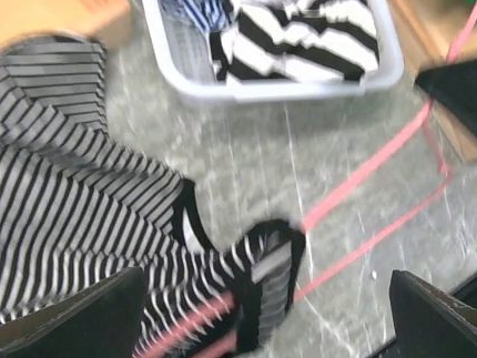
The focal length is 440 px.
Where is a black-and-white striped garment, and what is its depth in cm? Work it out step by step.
Location: (316, 38)
Edge pixels: (234, 21), (372, 18)
Span in the image = √((372 − 234)² + (21 − 18)²) = 138 px
True span ≈ 13.5 cm
Depth = focal length × true span / span in the image = 440 × 13.5 / 138 = 43.0 cm
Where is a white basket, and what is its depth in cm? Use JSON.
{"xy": [179, 43], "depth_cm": 49.1}
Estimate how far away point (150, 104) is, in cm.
46.9
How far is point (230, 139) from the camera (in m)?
0.493
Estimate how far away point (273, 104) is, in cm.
52.4
